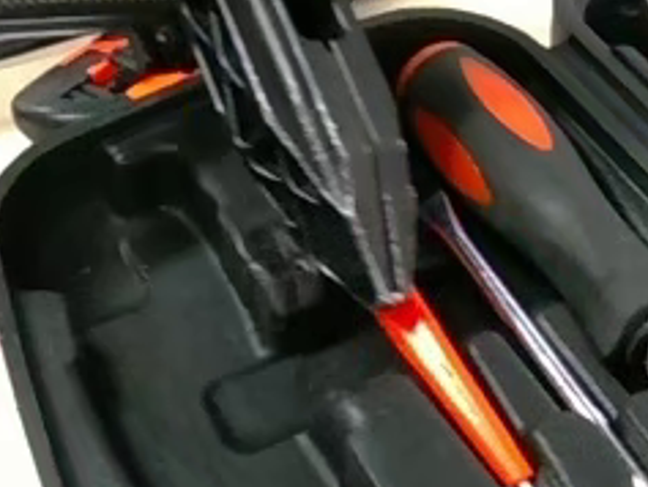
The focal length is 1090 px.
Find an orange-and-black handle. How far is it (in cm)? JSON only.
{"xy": [498, 151], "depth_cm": 23.5}
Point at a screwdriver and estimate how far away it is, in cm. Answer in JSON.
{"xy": [414, 329], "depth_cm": 21.4}
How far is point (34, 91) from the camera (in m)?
0.282
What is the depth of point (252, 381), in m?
0.231
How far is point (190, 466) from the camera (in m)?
0.220
